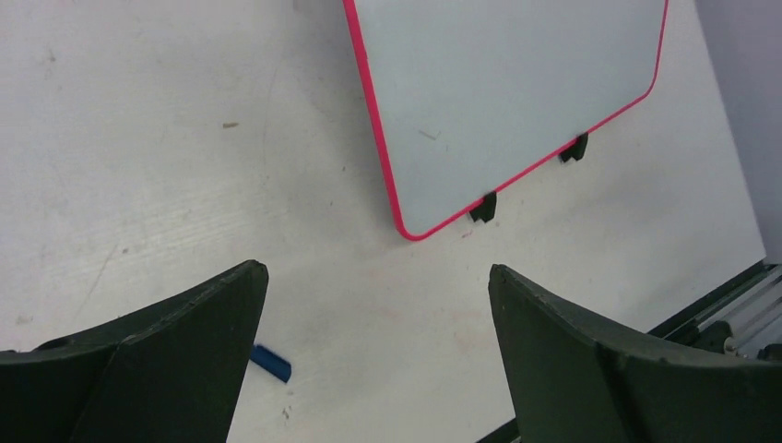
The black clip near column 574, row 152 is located 37.9 cm from the end effector's fingertips.
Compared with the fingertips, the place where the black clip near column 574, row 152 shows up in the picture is higher.
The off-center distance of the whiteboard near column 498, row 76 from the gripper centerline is 9.2 cm to the right.
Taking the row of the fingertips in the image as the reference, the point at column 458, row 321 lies below it.
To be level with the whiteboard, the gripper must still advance 22.0 cm.
